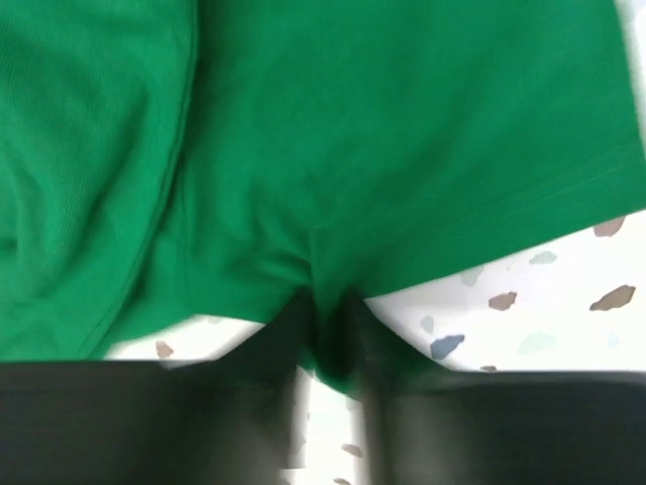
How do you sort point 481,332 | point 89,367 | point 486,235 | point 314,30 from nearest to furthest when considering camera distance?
point 89,367
point 314,30
point 486,235
point 481,332

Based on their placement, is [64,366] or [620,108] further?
[620,108]

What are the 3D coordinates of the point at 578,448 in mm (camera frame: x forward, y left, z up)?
(29, -19, -15)

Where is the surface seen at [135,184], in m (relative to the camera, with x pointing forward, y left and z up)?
(0.124, 0.061, 0.020)

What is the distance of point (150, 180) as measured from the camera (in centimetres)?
12.2

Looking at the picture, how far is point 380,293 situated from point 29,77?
12.7 cm

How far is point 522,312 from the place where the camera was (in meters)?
0.147

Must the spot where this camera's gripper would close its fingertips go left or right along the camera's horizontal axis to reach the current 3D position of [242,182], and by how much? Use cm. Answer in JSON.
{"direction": "left", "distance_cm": 2.7}

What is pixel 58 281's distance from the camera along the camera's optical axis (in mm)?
145

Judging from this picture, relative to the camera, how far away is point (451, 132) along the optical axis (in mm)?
117

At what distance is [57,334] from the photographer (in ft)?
0.537

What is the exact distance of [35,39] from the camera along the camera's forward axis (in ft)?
0.364

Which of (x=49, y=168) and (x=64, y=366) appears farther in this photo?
(x=49, y=168)

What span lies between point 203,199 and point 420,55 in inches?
3.15

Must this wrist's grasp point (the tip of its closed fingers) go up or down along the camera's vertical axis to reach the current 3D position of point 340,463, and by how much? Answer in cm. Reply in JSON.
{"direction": "down", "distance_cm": 9.3}

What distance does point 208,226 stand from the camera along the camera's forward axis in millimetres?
137

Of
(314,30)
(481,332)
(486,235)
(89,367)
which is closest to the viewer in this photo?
(89,367)

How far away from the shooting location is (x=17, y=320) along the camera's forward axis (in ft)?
0.548

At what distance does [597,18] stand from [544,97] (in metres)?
0.021

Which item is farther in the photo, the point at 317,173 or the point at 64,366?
the point at 317,173

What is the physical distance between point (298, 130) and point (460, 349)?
4.15 inches

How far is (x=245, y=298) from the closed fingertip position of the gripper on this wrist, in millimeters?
31

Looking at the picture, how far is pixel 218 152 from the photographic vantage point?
125 mm

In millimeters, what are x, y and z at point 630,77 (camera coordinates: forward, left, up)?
(107, -81, 47)

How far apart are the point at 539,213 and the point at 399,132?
0.053m

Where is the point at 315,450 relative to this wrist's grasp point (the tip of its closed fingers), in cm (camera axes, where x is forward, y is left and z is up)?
(5.1, 0.7, -8.4)

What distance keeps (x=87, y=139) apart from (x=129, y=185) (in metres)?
0.017
